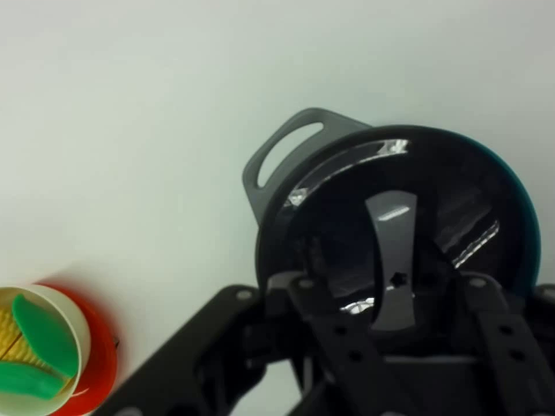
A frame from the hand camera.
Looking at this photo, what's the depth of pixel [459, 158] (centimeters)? Around 15.7 cm.
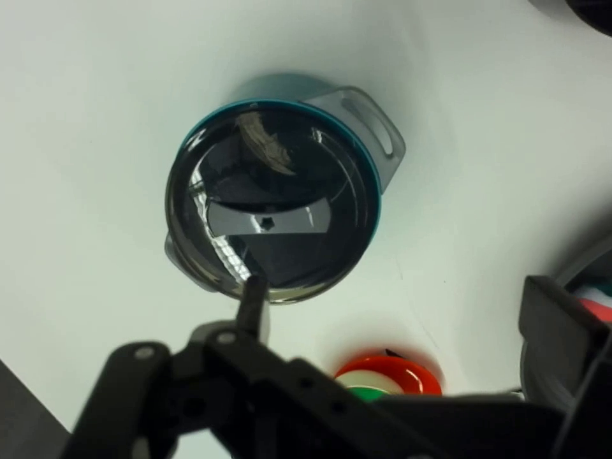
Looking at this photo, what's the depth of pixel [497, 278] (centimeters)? Around 35.9 cm.
